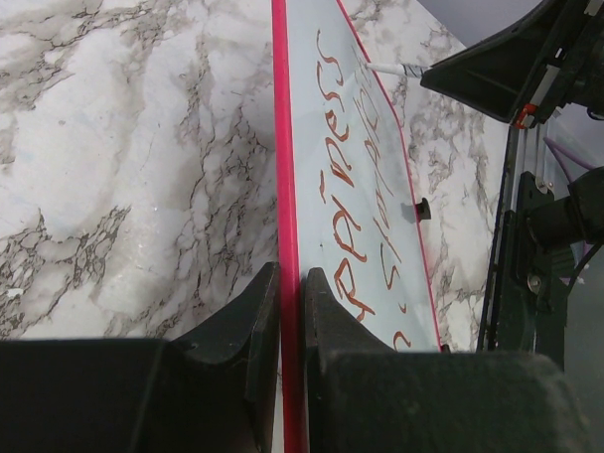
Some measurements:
Find the depth of point (180, 330).
28.8 centimetres

Which has the lower depth value, point (578, 263) or point (191, 89)?
point (191, 89)

camera to point (238, 390) distance pls
6.5 centimetres

What depth would a depth sensor at the camera report for point (235, 231)?
33.6 centimetres

Can you tell me which is farther away, point (281, 62) or point (583, 33)?
point (583, 33)

Using depth, how far is point (281, 62) from point (191, 89)?
20.9 centimetres

